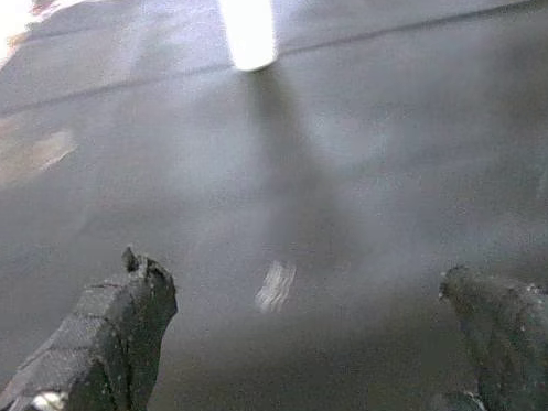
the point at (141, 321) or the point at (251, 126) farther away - the point at (251, 126)
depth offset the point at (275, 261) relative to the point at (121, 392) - 7.5 inches
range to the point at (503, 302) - 3.3 inches
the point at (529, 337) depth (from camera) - 2.9 inches
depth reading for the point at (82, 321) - 2.9 inches
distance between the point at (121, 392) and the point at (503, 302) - 2.8 inches
